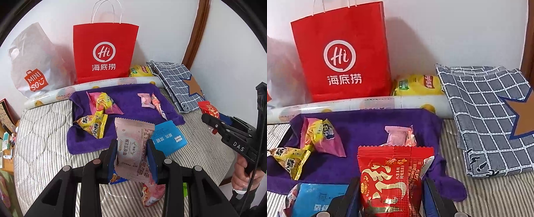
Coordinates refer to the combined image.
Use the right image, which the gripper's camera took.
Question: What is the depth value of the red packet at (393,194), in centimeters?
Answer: 9.2

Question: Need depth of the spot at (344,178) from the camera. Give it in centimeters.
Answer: 29.7

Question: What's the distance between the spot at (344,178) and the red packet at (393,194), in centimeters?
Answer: 24.0

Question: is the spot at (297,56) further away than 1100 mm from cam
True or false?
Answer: False.

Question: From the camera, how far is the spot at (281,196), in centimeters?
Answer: 25.9

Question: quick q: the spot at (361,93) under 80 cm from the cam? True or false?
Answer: True.

